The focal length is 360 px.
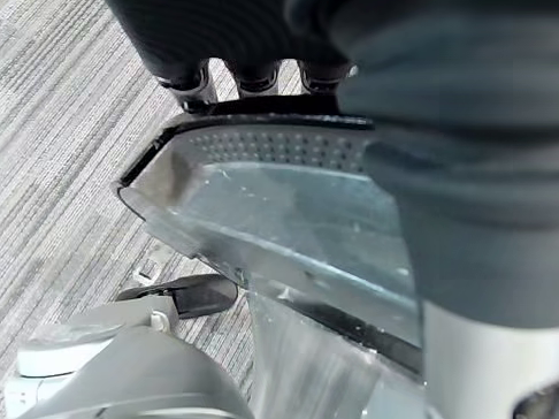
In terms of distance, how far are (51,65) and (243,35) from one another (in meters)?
0.611

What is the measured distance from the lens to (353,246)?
11.7 centimetres

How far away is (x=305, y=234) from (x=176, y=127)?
0.204 ft

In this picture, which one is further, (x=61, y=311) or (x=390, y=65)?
(x=61, y=311)

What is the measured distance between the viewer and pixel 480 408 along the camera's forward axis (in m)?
0.067

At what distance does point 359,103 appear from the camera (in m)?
0.063

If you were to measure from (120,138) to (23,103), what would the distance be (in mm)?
138

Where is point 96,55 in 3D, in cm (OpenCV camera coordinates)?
(-28.1, -23.7, 57.2)

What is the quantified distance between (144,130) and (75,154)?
104mm

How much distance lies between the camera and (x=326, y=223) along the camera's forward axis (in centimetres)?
12.2

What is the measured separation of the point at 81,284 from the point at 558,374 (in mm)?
601

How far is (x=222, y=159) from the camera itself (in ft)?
0.451

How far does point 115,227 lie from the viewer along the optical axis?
22.18 inches

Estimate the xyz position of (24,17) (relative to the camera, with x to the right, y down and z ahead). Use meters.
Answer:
(-0.377, -0.285, 0.554)

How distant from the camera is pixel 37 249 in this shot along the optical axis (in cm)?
54.1

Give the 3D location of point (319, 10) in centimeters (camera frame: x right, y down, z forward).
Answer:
(0.7, -3.3, 6.0)

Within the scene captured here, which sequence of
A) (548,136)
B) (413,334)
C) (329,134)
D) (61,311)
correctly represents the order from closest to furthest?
(548,136) → (329,134) → (413,334) → (61,311)

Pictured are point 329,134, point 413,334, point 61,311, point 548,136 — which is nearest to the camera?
point 548,136

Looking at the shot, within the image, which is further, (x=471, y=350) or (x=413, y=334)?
(x=413, y=334)

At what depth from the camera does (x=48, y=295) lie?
54.1 centimetres

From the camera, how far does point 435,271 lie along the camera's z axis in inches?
2.55

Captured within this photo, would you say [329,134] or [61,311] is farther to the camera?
[61,311]

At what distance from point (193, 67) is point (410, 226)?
7.8 cm
